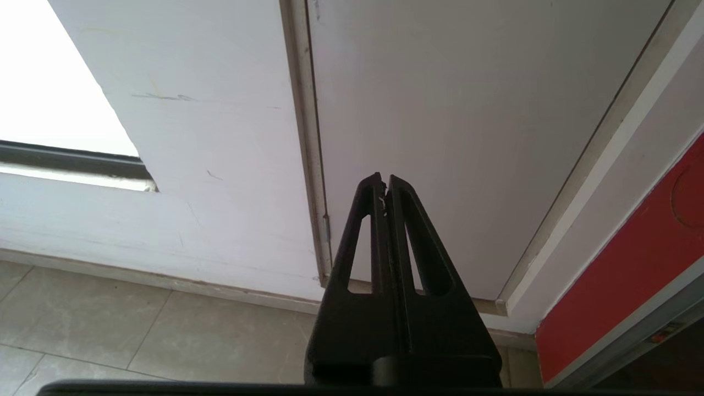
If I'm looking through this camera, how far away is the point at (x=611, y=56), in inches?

20 inches

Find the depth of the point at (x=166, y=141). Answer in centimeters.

76 centimeters

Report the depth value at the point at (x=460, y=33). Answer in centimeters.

53 centimeters

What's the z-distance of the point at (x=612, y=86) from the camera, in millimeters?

549 millimeters

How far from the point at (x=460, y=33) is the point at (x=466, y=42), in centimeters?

2 centimeters

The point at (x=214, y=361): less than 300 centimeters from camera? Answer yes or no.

yes

